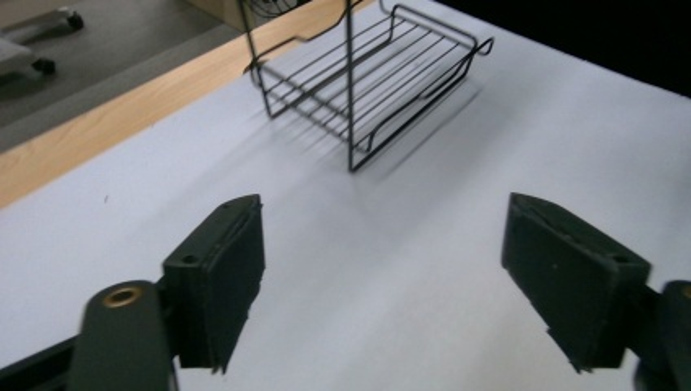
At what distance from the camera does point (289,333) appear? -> Point (289,333) sits about 23.0 cm away.
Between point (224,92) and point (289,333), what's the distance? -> Looks like 26.2 cm.
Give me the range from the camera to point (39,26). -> Somewhere near 158.4 cm.
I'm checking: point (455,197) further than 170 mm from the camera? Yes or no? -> Yes.
